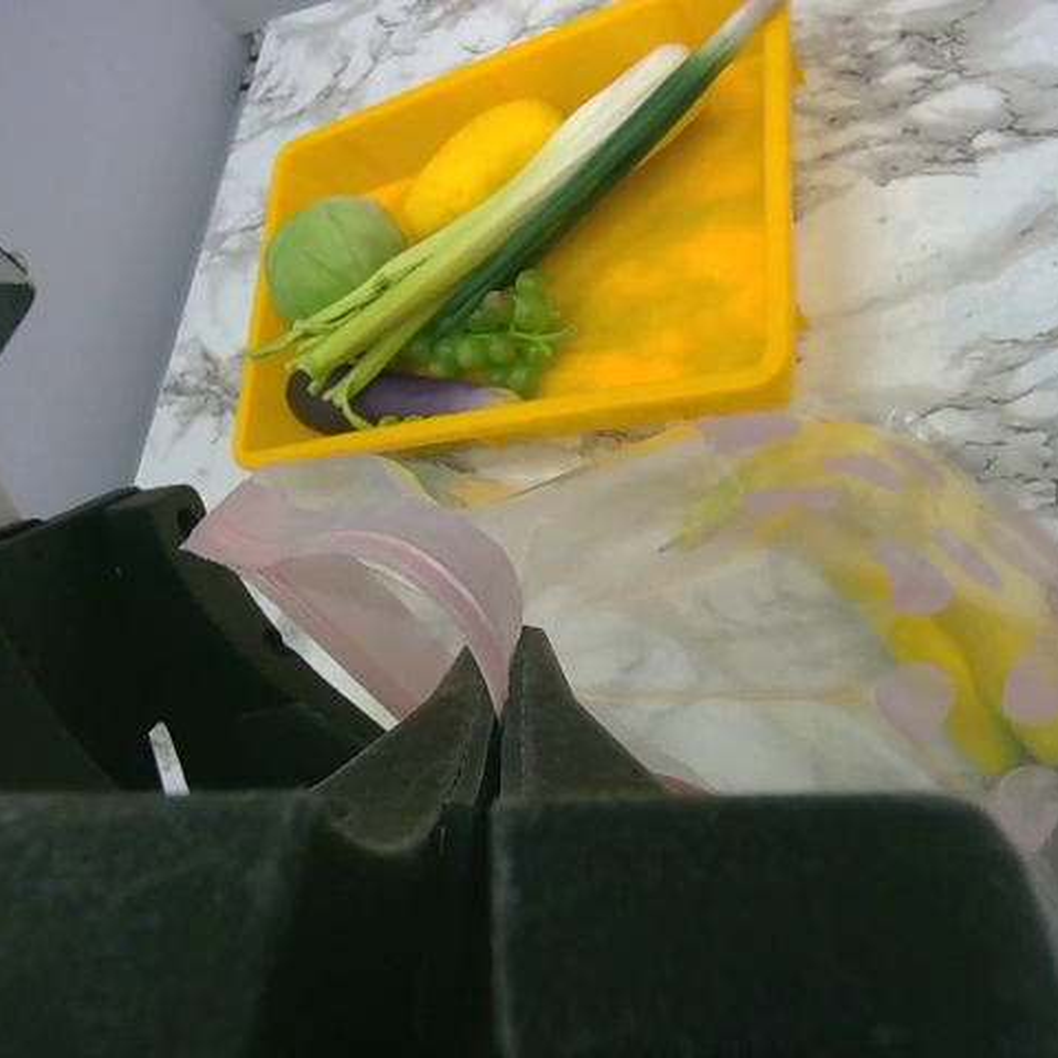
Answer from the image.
What is the real-world size of the cabbage at (344, 236) at its longest?
A) 3.1 cm B) 4.4 cm C) 6.3 cm D) 9.0 cm
-> D
Where along the depth axis is the yellow tray at (671, 281), counting from the camera?
A) 185.5 cm B) 77.2 cm C) 49.8 cm D) 119.7 cm
-> C
